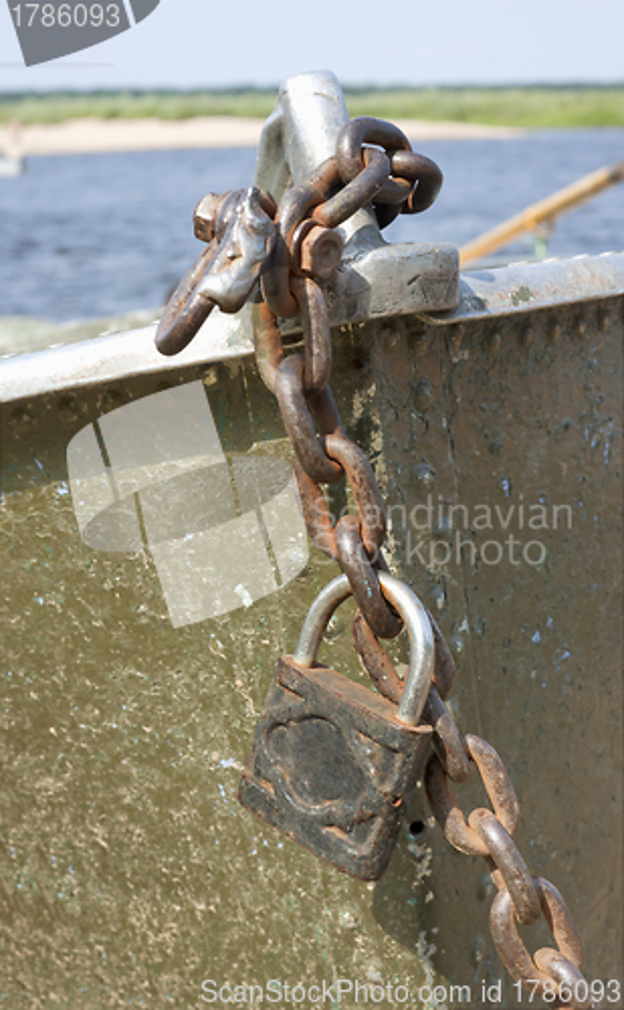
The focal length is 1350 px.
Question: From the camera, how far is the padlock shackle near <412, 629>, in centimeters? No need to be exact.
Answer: 50 cm, roughly.

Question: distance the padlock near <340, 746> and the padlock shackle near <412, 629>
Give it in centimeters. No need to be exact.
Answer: My estimate is 6 cm.

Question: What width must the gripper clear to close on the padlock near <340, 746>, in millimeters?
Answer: It's about 64 mm across.

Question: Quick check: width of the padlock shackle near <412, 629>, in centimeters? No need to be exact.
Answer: About 5 cm, judging by the image.

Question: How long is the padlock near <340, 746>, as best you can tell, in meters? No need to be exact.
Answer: 0.11 m, roughly.

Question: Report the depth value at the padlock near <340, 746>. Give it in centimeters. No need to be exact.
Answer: Estimated at 52 cm.

